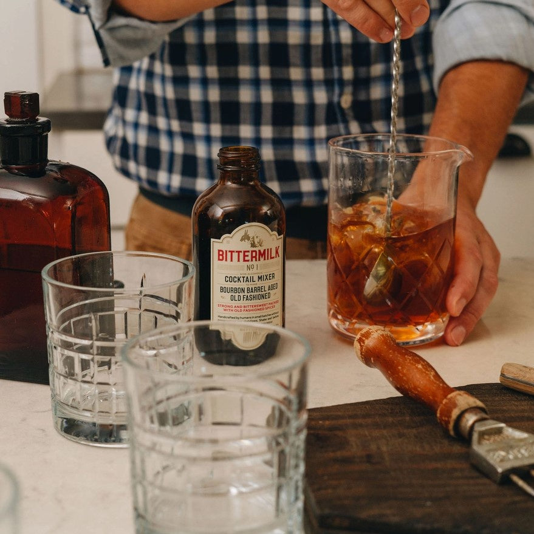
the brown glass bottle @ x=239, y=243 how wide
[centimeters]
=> 5.8 cm
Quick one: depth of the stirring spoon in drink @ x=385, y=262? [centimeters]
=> 81.2 cm from the camera.
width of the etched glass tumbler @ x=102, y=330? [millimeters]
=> I'd say 84 mm.
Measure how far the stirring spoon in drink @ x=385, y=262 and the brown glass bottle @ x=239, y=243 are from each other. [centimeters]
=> Somewhere around 10.8 cm.
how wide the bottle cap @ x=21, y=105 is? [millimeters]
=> The bottle cap @ x=21, y=105: about 22 mm.
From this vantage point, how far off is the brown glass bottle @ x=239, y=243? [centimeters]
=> Around 76.6 cm.
